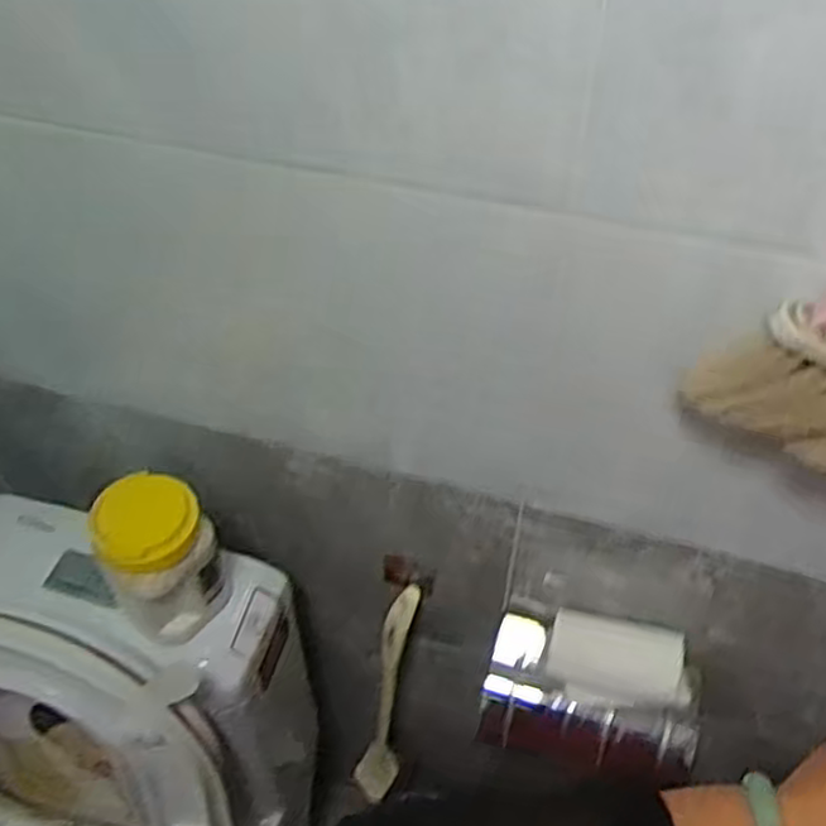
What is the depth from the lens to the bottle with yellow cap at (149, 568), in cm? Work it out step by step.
Opposite edges: (120, 477), (200, 631)
Real span parallel to the image plane ≈ 15.4 cm
Span in pixels = √((200 - 120)² + (631 - 477)²) = 174 px
Focal length ≈ 880 px
Distance = focal length × real span / span in pixels = 880 × 15.4 / 174 = 77.9 cm
